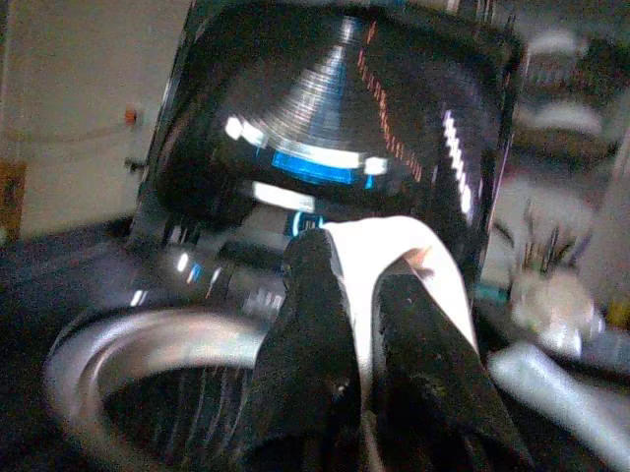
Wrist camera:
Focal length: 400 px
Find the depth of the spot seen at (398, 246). approximately 0.087 meters
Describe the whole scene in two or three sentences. Two dark gripper fingers reach into a blurry indoor scene, with a limp white item draped at their tips. Behind them stands a large, glossy black panel with bright reflections, and a round silver rim with a dark interior sits at the lower left. Blurred shelves and assorted items are on the right, against pale walls.
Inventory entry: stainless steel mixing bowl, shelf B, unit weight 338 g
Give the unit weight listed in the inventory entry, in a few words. 338 g
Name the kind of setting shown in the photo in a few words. A cluttered, kitchen-like indoor area
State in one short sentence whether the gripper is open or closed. The gripper looks mostly closed, with its fingers close together.
